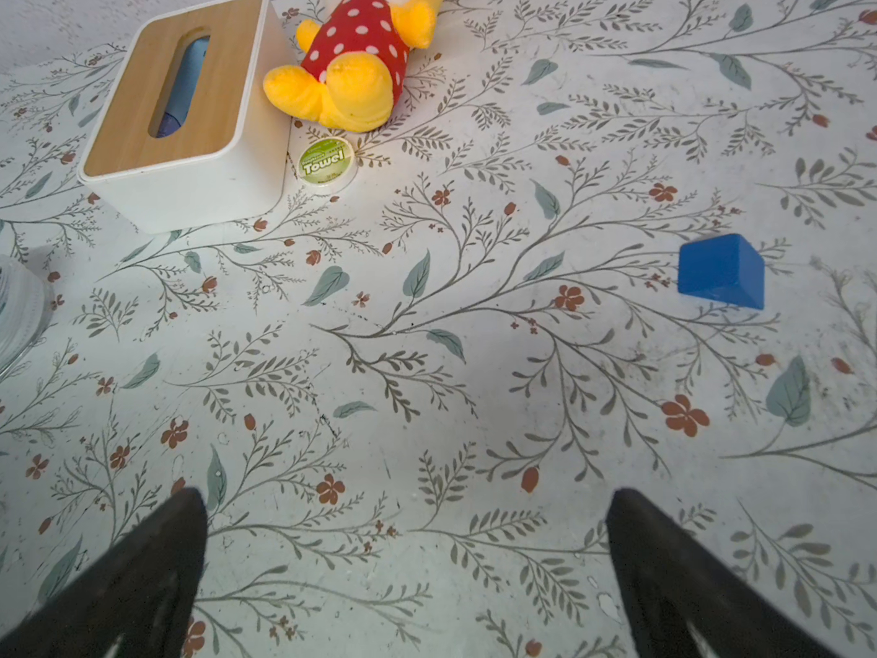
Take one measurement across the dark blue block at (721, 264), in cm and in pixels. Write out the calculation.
Real size ≈ 3.4 cm
Opposite edges: (721, 235), (721, 302)
Apparent size = 302 − 235 = 67 px
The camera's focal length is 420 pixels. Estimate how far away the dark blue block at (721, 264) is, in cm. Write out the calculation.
Distance from the camera = focal length × real size ÷ apparent size = 420 × 3.4 ÷ 67 = 21.3 cm
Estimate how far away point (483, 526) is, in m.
0.200
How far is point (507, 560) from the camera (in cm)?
19.2
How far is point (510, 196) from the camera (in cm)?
28.3
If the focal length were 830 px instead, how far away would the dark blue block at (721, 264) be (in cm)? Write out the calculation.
Distance from the camera = focal length × real size ÷ apparent size = 830 × 3.4 ÷ 67 = 42.1 cm
